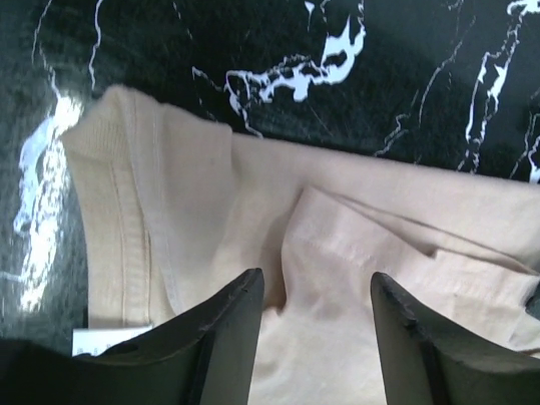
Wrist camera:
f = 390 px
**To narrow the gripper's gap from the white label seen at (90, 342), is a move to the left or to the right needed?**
Left

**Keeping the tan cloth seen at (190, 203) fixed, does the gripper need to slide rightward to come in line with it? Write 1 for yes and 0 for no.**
0

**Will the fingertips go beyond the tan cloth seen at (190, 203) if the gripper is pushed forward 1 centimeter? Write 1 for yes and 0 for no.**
0

